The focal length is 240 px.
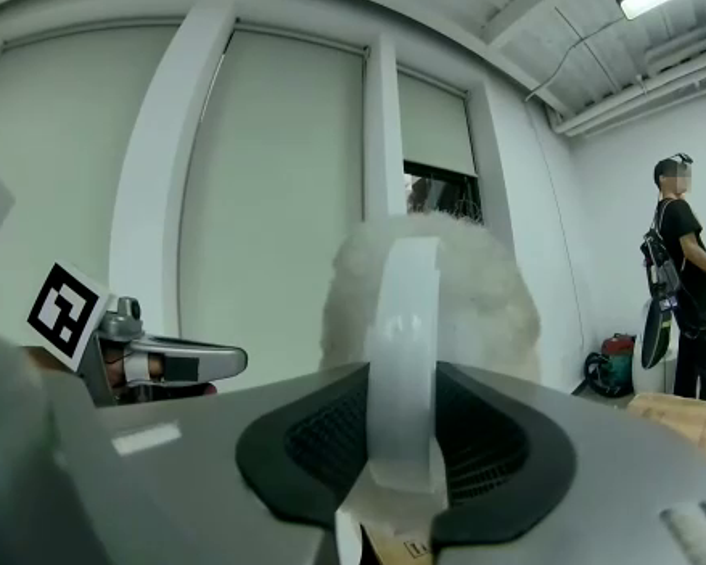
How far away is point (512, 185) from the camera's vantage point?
124.1 centimetres

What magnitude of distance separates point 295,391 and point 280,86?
1421 mm

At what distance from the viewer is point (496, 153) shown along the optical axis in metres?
1.25

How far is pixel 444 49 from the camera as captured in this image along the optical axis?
1.12 metres

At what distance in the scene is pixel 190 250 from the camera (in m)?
0.91

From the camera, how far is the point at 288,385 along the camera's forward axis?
0.279 feet

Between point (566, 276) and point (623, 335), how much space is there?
35.94 inches

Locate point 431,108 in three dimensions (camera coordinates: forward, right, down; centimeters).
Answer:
(131.6, 48.0, -116.3)

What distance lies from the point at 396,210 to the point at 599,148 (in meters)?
2.44

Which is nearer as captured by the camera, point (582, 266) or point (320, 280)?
point (320, 280)

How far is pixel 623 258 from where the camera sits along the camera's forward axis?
135.7 centimetres

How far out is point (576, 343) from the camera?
1.47 metres

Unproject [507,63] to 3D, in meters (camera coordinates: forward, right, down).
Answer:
(1.101, 1.043, -1.598)

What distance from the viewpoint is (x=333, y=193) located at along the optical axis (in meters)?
1.09

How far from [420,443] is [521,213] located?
5.413 feet

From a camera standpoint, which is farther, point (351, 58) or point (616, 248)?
point (616, 248)

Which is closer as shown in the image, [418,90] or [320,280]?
[320,280]

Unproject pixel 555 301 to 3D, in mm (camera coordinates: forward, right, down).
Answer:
(1362, 1424, 184)

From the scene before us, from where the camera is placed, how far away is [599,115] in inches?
44.04

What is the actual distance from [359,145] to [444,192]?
704 mm

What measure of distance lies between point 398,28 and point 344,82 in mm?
539
